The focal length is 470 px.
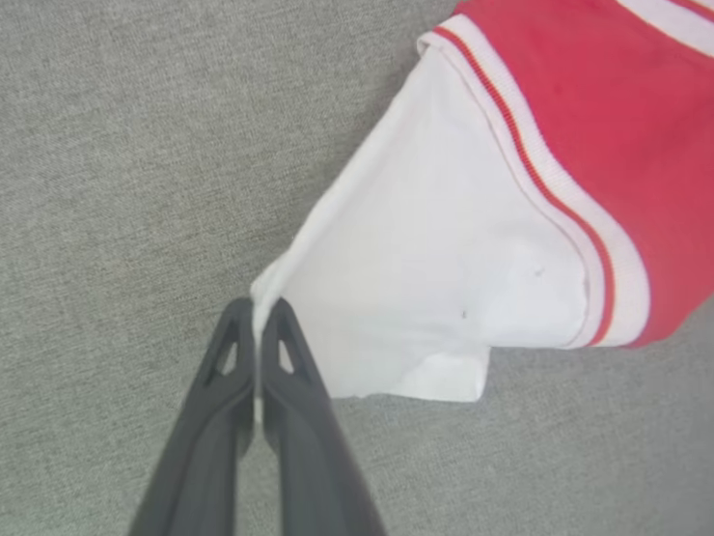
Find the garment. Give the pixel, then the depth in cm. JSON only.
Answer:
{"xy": [673, 119], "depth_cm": 20.0}

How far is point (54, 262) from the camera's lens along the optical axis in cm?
15.5

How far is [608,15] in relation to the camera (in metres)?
0.200

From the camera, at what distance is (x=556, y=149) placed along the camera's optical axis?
186 mm

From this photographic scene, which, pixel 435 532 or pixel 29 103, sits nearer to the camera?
pixel 29 103

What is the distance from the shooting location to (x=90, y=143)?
16.1 cm

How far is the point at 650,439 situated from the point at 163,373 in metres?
0.201

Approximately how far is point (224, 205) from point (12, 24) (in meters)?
0.108

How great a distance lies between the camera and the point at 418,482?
0.186m

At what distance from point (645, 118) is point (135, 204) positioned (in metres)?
0.195

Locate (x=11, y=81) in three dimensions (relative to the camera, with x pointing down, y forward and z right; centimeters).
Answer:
(-7.0, 15.7, -12.8)

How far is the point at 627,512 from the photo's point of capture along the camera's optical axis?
0.212m

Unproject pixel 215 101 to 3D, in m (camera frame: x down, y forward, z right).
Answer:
(-0.063, 0.174, -0.053)

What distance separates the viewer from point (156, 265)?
0.163m

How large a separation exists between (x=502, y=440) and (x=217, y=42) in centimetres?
19.1

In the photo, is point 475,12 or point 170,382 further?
point 475,12

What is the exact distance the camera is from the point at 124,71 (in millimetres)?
167
